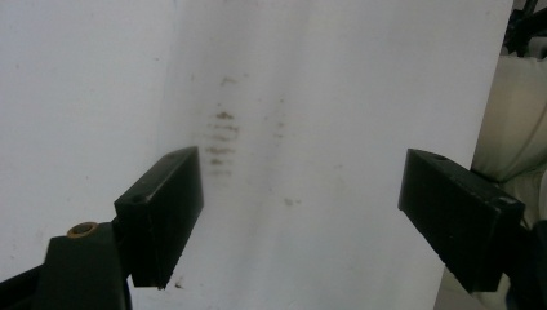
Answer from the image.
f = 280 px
<question>Does the white sheet @ (x=336, y=78) lie beyond 20 cm of the camera? Format: JSON</question>
<answer>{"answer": true}</answer>
<question>For this image, determine the depth of the spot at pixel (x=194, y=107). In cm, please. Format: JSON</question>
<answer>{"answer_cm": 26.8}</answer>
<question>Give the depth of the spot at pixel (x=296, y=158) relative to the camera. In cm, please. Format: JSON</question>
<answer>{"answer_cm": 26.7}</answer>
